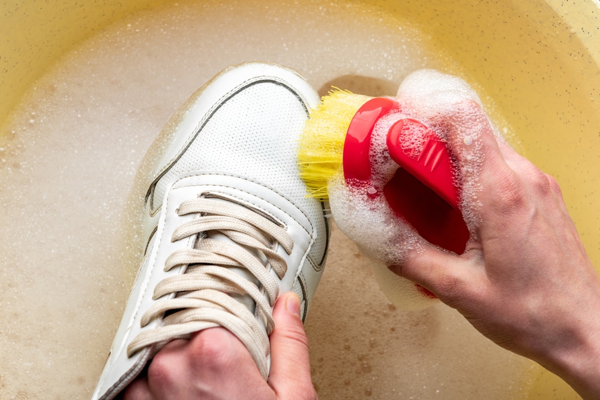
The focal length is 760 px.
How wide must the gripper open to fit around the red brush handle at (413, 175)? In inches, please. About 2in
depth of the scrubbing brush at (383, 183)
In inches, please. About 16in
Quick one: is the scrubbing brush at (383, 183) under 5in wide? Yep
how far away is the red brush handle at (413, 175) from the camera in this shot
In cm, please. About 39cm
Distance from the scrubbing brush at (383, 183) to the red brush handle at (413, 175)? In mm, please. About 20mm
